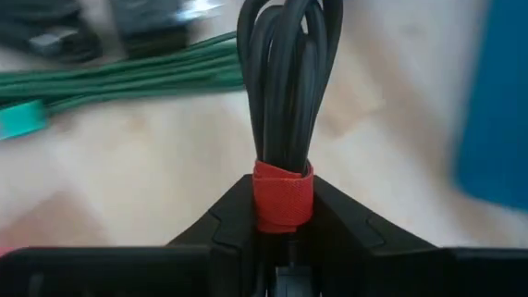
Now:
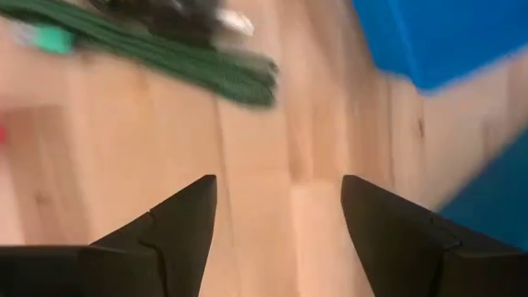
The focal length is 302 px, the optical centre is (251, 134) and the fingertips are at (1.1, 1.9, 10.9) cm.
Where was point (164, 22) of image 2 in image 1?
[134, 38]
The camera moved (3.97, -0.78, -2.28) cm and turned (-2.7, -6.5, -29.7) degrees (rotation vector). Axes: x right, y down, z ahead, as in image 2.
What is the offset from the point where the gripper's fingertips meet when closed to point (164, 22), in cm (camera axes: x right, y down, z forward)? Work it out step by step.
In image 1: (134, 38)
Lens distortion: small
Without the rotation = (134, 38) rotated by (2.7, 6.5, 29.7) degrees = (234, -11)
Parallax in x = 234 - 164 = 70 px
Pixels from centre = 234 - 251 = -17 px
Depth = (focal length * move right - pixels from centre * move ahead) / parallax = (302 * 3.97 - (-17) * (-2.28)) / 70 = (1198.94 - 38.76) / 70 = 1160.18 / 70 = 16.6 cm
Right of the camera = (x - centre x) * depth / focal length = (164 - 251) * 16.6 / 302 = -4.8 cm
Down from the camera = (y - centre y) * depth / focal length = (22 - 134) * 16.6 / 302 = -6.2 cm
From the fingertips = (right, down, depth) - fingertips = (-4.8, -6.2, 16.6) - (1.1, 1.9, 10.9) = (-5.9, -8.1, 5.7) cm
Is that point where the fingertips would close? no
